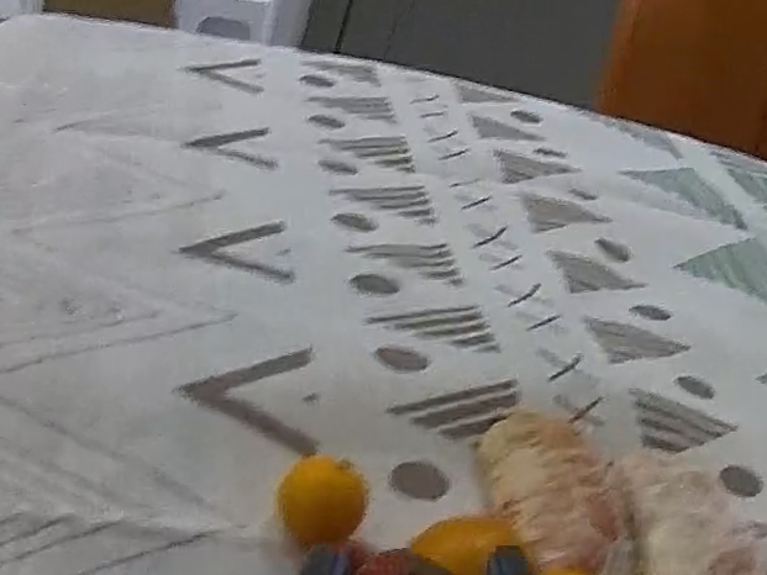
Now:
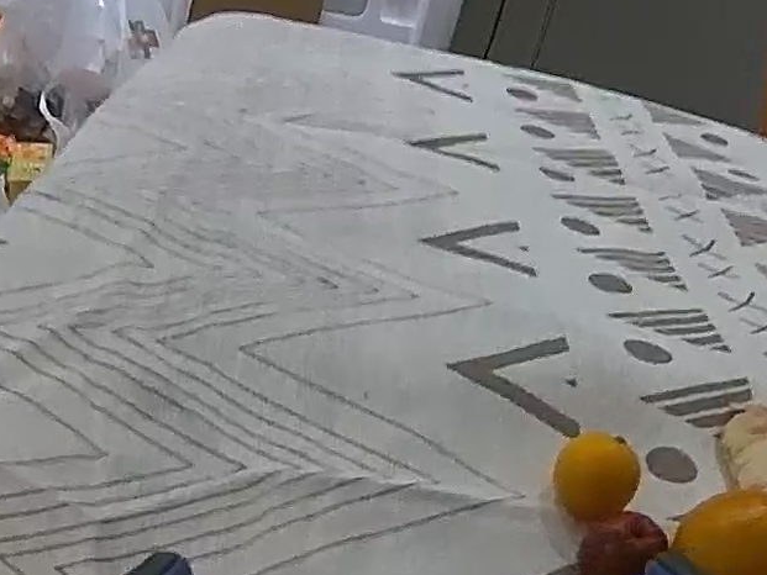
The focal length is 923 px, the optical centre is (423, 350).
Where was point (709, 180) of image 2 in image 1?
[510, 162]
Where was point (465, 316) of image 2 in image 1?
[206, 332]
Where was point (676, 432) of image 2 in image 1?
[426, 445]
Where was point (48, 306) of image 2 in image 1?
out of view
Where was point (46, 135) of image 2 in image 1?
out of view
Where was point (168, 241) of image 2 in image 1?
out of view
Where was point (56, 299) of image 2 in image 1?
out of view
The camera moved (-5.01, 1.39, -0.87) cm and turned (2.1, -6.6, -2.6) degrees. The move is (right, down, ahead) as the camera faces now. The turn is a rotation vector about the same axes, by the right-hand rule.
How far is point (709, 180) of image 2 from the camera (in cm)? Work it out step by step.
Match in image 1: (510, 162)
Lens distortion: too large to triangulate
Depth: about 46.9 cm
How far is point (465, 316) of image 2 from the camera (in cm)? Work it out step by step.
Match in image 1: (206, 332)
Lens distortion: small
Corrected for the turn = (206, 332) rotated by (-2.1, 6.6, 2.6) degrees = (316, 359)
Shift in x = 316 - 465 = -149 px
Pixels from centre = 316 - 423 = -107 px
Depth = (focal length * move right - pixels from centre * move ahead) / shift = (923 * (-5.01) - (-107) * (-0.87)) / (-149) = (-4624.23 - 93.09) / (-149) = -4717.32 / (-149) = 31.7 cm
